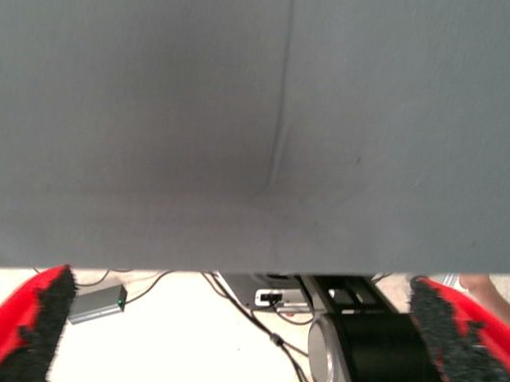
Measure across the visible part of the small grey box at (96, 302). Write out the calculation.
Physical size ≈ 10.4 cm
Endpoints: (94, 291), (100, 316)
Size in the image = √((100 - 94)² + (316 - 291)²) = 26 px
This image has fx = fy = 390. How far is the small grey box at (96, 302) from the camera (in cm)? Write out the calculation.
Distance = focal length × physical size / size in the image = 390 × 10.4 / 26 = 156.0 cm
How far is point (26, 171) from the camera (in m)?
0.214
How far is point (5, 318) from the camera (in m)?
0.072
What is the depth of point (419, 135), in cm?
20.9
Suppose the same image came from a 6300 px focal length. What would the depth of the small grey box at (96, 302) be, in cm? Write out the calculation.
Distance = focal length × physical size / size in the image = 6300 × 10.4 / 26 = 2520.0 cm
